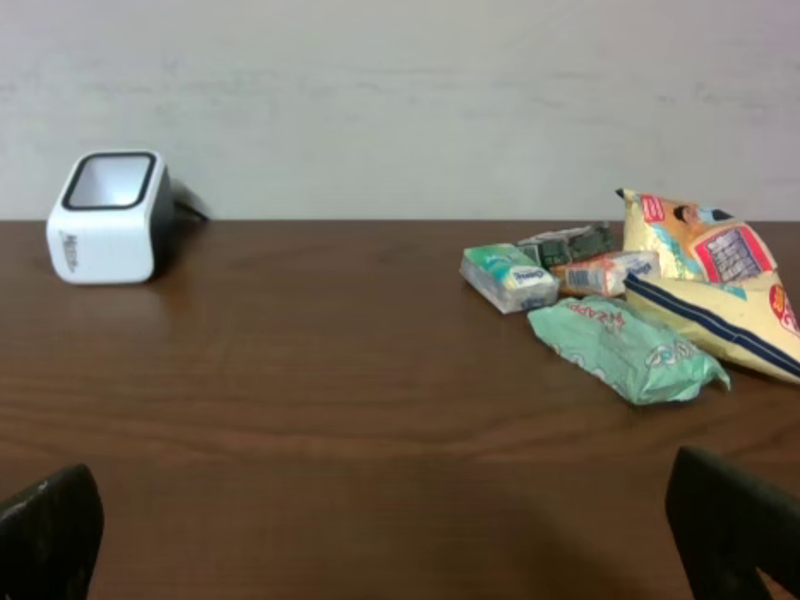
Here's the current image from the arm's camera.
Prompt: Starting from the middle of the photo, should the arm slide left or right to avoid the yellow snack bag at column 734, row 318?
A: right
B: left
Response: B

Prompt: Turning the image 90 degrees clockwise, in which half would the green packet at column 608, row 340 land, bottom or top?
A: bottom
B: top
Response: A

